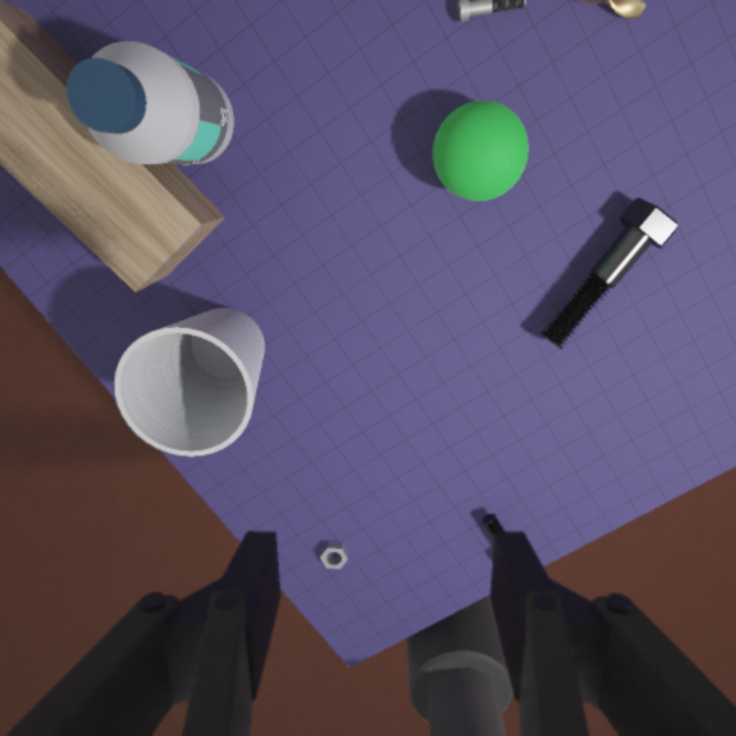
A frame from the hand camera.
**Question:** Could you tell me the side and height adjustment to line the gripper up with the bottle?
**Answer:** Left: 0.110 metres / up: 0.119 metres

**Question:** Tell me whether the ball is left or right of the end effector.
**Answer:** Right

**Question:** Relative to the hand, does the block fall on the left or right?
**Answer:** Left

